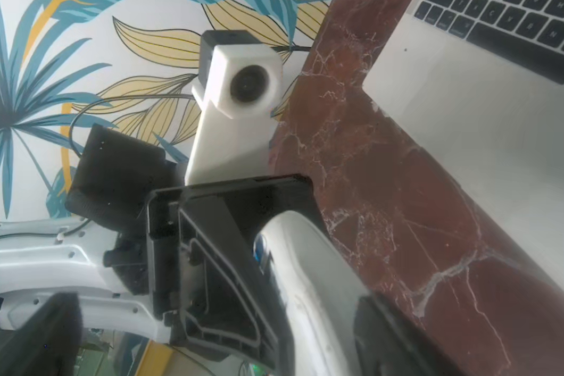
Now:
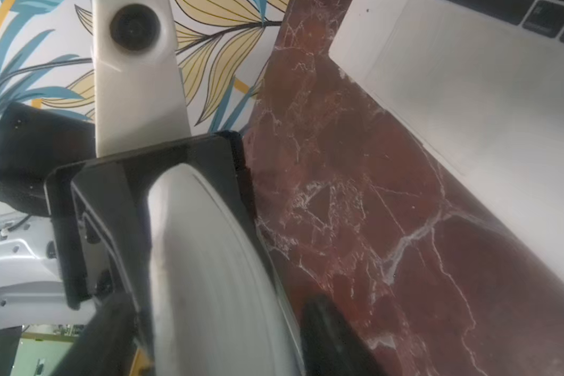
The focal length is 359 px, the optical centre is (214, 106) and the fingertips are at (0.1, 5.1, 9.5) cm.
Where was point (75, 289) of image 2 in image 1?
[161, 301]
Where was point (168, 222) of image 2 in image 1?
[300, 266]
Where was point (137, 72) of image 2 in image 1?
[242, 119]
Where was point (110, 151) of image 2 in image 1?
[198, 181]
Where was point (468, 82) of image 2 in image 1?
[510, 133]
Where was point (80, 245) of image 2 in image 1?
[177, 265]
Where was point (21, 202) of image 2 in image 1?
[98, 216]
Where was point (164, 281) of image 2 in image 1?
[322, 321]
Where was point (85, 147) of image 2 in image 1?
[158, 171]
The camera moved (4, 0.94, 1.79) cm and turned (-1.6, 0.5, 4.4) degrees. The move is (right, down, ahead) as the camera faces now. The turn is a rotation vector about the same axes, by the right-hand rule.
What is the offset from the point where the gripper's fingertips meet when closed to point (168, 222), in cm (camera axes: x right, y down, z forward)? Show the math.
Same point in image 1: (300, 266)
Lens distortion: small
Corrected for the turn = (300, 266) rotated by (1.6, -0.5, -4.4) degrees = (307, 247)
Shift in x = 307 - 168 = 139 px
Pixels from centre = 307 - 214 = 93 px
Depth = (focal length × move right - pixels from centre × move ahead) / shift = (359 × 4 - 93 × 1.79) / 139 = (1436 - 166.47) / 139 = 1269.53 / 139 = 9.1 cm
Right of the camera ≈ -1.2 cm
Down from the camera ≈ 2.8 cm
From the fingertips = (right, down, depth) - fingertips = (-1.2, 2.8, 9.1) - (0.1, 5.1, 9.5) = (-1.3, -2.3, -0.4) cm
Between the fingers? no
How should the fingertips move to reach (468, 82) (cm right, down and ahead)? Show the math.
Same point in image 1: (510, 133)
Lens distortion: small
Corrected for the turn = (510, 133) rotated by (1.6, -0.5, -4.4) degrees = (505, 100)
Shift in x = 505 - 468 = 37 px
Pixels from centre = 505 - 214 = 291 px
Depth = (focal length × move right - pixels from centre × move ahead) / shift = (359 × 4 - 291 × 1.79) / 37 = (1436 - 520.89) / 37 = 915.11 / 37 = 24.7 cm
Right of the camera = (x - centre x) × depth / focal length = (468 - 214) × 24.7 / 359 = 17.5 cm
Down from the camera = (y - centre y) × depth / focal length = (82 - 106) × 24.7 / 359 = -1.7 cm
From the fingertips = (right, down, depth) - fingertips = (17.5, -1.7, 24.7) - (0.1, 5.1, 9.5) = (17.4, -6.8, 15.2) cm
Between the fingers? no
